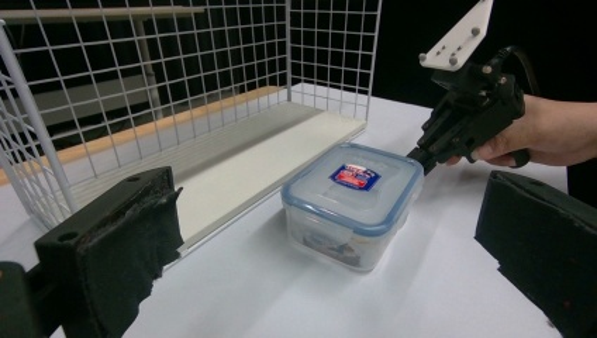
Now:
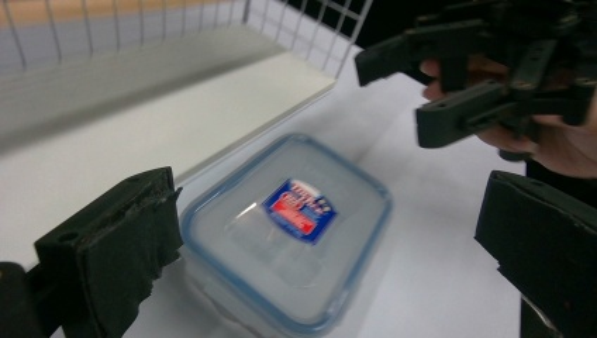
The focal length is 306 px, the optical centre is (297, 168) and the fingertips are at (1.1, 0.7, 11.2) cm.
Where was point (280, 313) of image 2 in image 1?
[353, 222]
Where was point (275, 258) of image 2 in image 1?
[344, 199]
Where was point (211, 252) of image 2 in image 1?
[304, 200]
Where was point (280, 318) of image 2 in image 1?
[354, 225]
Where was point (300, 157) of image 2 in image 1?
[348, 154]
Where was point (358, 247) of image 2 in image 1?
[401, 191]
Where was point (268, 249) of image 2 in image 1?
[339, 196]
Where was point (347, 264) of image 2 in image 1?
[394, 199]
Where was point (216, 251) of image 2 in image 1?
[306, 199]
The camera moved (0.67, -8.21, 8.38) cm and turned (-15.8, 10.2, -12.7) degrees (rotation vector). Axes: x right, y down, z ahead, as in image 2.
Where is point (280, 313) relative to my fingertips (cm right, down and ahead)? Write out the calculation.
Same point in image 1: (353, 222)
Lens distortion: small
With the camera's turn undone = (353, 222) rotated by (15.8, -10.2, 12.7) degrees = (294, 142)
Shift in y = 142 - 313 = -171 px
Pixels from centre = 142 - 168 = -26 px
Depth = (focal length × move down - pixels from centre × move ahead) / shift = (306 × (-8.21) - (-26) × 8.38) / (-171) = (-2512.26 - (-217.88)) / (-171) = -2294.38 / (-171) = 13.4 cm
Right of the camera = (x - centre x) × depth / focal length = (280 - 297) × 13.4 / 306 = -0.7 cm
Down from the camera = (y - centre y) × depth / focal length = (313 - 168) × 13.4 / 306 = 6.3 cm
Offset = (right, down, depth) - fingertips = (-0.7, 6.3, 13.4) - (1.1, 0.7, 11.2) = (-1.8, 5.6, 2.2) cm
Between the fingers? no
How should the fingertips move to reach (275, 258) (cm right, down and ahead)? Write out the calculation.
Same point in image 1: (344, 199)
Lens distortion: small
With the camera's turn undone = (344, 199) rotated by (15.8, -10.2, 12.7) degrees = (291, 118)
Shift in y = 118 - 258 = -140 px
Pixels from centre = 118 - 168 = -50 px
Depth = (focal length × move down - pixels from centre × move ahead) / shift = (306 × (-8.21) - (-50) × 8.38) / (-140) = (-2512.26 - (-419)) / (-140) = -2093.26 / (-140) = 15.0 cm
Right of the camera = (x - centre x) × depth / focal length = (275 - 297) × 15.0 / 306 = -1.1 cm
Down from the camera = (y - centre y) × depth / focal length = (258 - 168) × 15.0 / 306 = 4.4 cm
Offset = (right, down, depth) - fingertips = (-1.1, 4.4, 15.0) - (1.1, 0.7, 11.2) = (-2.2, 3.7, 3.8) cm
Between the fingers? no
